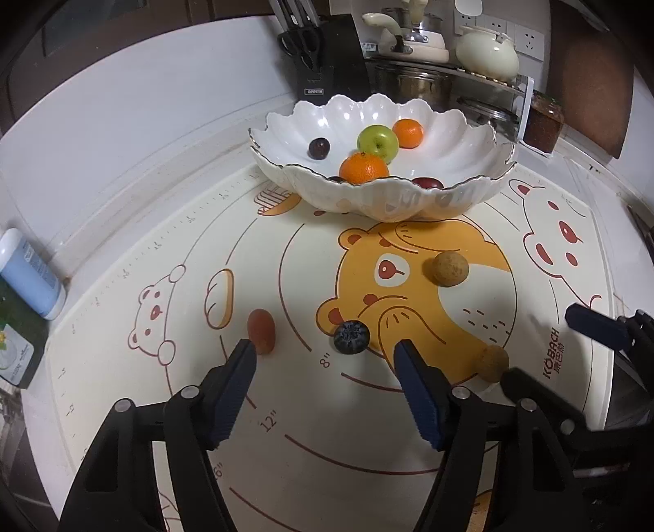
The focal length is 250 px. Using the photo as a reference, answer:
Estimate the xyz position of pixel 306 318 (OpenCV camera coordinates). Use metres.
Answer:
(-0.012, 0.027, 0.166)

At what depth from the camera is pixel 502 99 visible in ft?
1.386

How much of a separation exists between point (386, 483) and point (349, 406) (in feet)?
0.170

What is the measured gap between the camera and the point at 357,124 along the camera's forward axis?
314mm

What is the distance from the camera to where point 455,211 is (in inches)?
6.78

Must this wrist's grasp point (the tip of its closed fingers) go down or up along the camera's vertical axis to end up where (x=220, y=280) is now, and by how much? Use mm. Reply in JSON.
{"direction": "up", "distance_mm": 33}

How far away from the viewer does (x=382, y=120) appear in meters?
0.313

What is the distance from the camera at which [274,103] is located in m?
0.397

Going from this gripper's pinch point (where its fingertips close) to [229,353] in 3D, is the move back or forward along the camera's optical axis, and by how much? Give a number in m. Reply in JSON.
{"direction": "forward", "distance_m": 0.023}

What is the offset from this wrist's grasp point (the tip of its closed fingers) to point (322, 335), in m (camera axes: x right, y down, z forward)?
(-0.001, 0.002, 0.027)

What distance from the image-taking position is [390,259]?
0.631 ft

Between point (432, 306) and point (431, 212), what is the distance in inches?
2.74

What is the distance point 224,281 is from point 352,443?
0.496 feet

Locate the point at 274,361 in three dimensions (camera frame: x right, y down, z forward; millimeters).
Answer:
(-31, 52, 149)

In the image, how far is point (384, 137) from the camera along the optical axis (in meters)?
0.240

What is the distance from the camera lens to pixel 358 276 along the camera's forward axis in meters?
0.185

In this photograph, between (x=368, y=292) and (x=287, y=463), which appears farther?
(x=368, y=292)

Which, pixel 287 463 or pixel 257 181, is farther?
pixel 257 181

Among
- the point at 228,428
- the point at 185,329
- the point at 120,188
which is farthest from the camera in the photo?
the point at 120,188

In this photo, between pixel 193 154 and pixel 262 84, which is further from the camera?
pixel 262 84

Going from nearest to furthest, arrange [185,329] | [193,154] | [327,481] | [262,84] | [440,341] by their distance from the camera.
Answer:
[327,481] → [440,341] → [185,329] → [193,154] → [262,84]

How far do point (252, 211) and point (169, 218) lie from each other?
0.394ft

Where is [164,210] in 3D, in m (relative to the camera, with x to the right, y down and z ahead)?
(-0.214, -0.091, 0.279)

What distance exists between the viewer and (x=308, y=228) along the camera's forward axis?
0.223 m

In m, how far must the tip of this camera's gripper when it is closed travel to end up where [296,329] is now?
0.036

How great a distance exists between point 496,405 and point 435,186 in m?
0.205

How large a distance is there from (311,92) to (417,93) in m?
0.253
